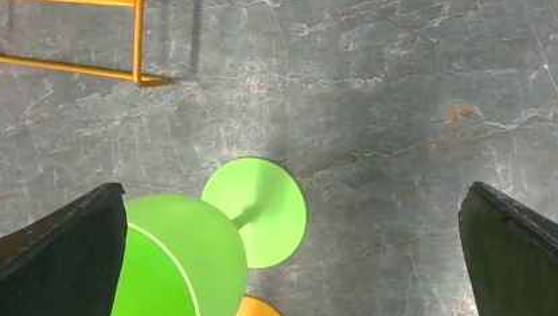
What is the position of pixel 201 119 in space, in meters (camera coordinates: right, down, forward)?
(-0.052, -0.027, 0.394)

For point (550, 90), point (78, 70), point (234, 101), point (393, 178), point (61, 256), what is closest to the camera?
point (61, 256)

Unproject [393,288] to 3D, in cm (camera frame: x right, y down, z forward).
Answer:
(7.3, 8.2, 37.1)

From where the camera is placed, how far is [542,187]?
334 millimetres

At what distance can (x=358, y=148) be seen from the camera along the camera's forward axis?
0.364 m

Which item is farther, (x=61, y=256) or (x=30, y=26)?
(x=30, y=26)

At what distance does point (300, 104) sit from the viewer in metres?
0.371

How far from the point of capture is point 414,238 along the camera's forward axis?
0.362 metres

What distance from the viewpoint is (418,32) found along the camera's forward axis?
13.43 inches

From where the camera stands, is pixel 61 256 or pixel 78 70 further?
pixel 78 70

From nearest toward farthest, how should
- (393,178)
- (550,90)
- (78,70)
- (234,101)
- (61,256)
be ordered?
(61,256) < (550,90) < (393,178) < (234,101) < (78,70)

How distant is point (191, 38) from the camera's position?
1.268 feet

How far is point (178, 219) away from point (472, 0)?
21.0 centimetres

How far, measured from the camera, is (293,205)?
38.1cm

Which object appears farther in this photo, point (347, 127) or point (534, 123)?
point (347, 127)

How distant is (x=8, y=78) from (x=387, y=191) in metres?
0.291

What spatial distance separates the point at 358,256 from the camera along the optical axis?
37.5cm

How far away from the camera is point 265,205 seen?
15.19 inches

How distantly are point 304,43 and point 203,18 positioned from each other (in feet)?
0.233

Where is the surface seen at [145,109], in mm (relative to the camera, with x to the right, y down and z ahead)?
(-92, -34, 405)

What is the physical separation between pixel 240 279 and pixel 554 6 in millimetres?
227

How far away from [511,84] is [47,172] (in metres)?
0.330

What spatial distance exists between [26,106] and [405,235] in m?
0.290
